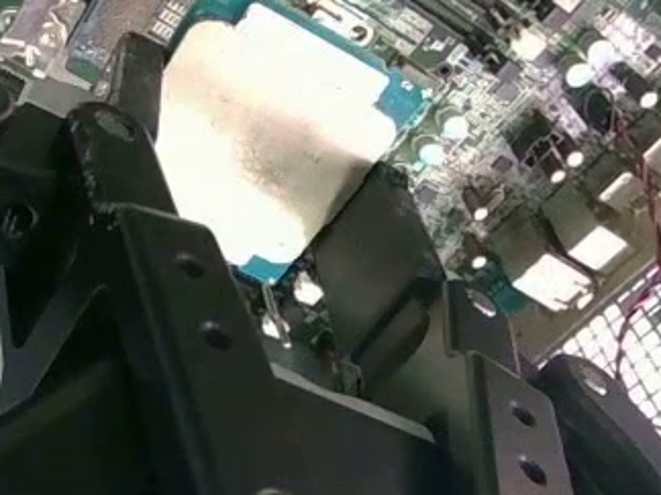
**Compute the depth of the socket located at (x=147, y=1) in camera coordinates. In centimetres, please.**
~23.8 centimetres

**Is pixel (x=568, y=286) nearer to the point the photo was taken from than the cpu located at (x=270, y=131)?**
No

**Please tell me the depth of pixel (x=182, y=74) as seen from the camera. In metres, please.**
~0.132 metres

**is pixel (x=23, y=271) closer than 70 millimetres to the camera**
No

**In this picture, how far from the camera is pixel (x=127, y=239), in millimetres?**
~83 millimetres

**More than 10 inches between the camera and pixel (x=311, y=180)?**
No

